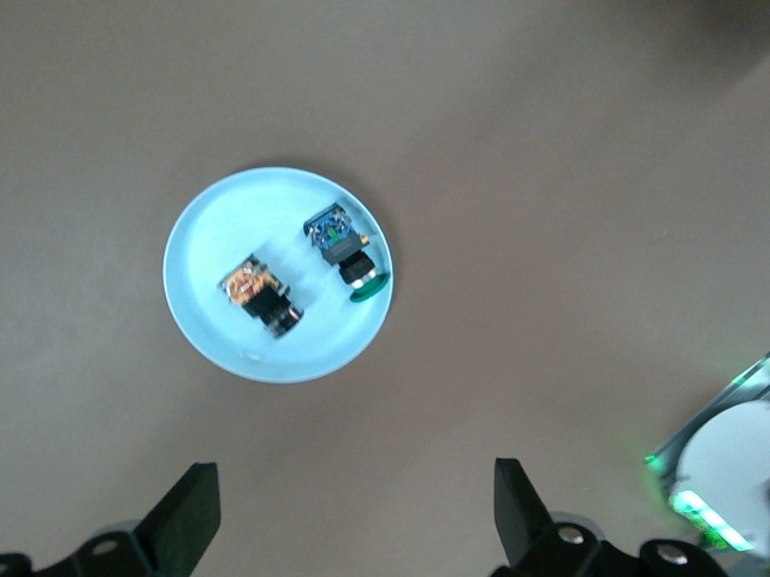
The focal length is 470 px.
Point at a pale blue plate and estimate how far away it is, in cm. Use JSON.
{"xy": [253, 210], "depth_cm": 37.6}
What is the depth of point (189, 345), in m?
0.406
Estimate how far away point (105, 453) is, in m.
0.427
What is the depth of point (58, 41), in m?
0.320
